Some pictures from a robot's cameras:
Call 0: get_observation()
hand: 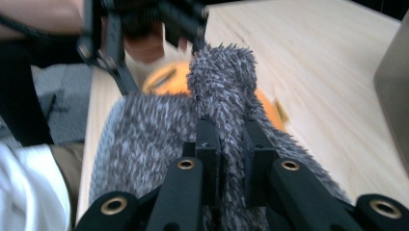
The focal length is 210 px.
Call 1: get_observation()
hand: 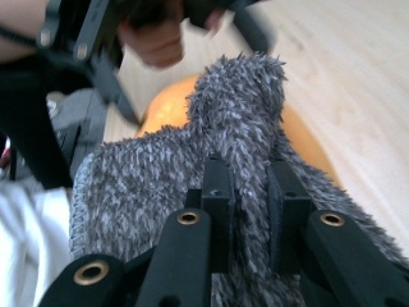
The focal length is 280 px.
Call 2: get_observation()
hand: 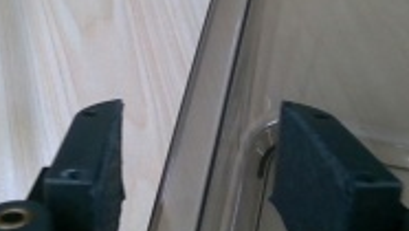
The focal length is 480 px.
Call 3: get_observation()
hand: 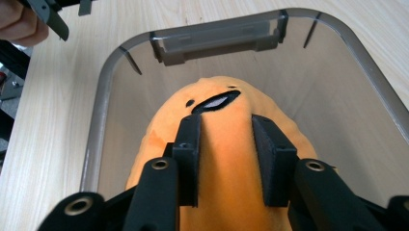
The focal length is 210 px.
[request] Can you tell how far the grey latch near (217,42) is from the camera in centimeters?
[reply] 15.5 cm.
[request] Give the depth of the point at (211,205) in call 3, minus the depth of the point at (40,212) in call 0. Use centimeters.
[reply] -14.5 cm.
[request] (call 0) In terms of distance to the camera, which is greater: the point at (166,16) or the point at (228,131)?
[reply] The point at (166,16).
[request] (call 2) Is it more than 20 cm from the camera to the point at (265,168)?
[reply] Yes.
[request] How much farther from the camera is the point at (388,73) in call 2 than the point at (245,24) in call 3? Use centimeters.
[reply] 8.0 cm.
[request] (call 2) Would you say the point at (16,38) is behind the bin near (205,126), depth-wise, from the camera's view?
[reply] Yes.
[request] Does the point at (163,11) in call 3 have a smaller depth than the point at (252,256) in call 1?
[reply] No.
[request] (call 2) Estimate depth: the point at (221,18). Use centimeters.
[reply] 12.9 cm.
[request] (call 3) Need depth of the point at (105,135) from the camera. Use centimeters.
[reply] 12.2 cm.
